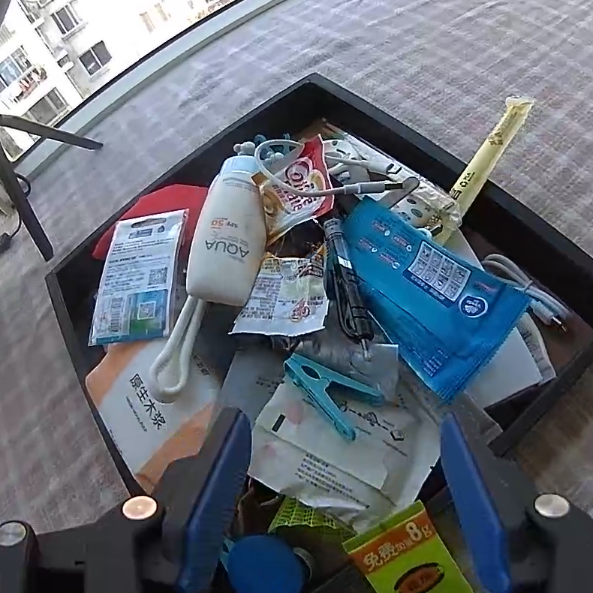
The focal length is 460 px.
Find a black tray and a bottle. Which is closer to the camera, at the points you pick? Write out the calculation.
Black tray: at (495, 219), depth: about 30.6 cm
Bottle: at (228, 236), depth: about 26.9 cm
Comparison: 26.9 < 30.6
Closer: bottle
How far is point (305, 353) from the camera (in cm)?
24.5
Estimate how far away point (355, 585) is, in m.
0.244
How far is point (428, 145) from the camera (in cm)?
33.1
